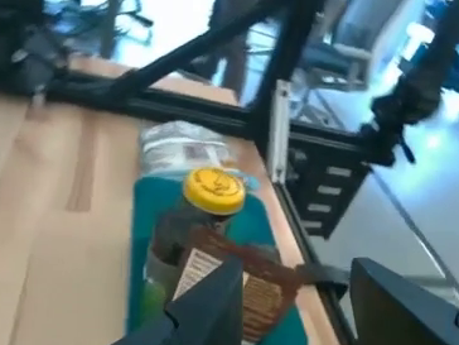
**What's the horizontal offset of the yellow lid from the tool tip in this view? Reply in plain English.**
The left/right gap between the gripper fingers and the yellow lid measures 2.1 inches left.

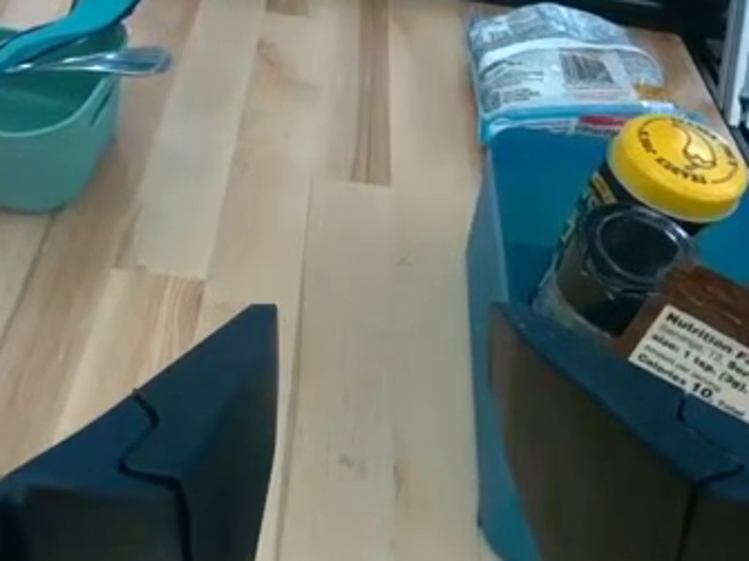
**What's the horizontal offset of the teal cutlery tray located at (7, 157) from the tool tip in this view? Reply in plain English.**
The left/right gap between the gripper fingers and the teal cutlery tray located at (7, 157) measures 5.9 inches left.

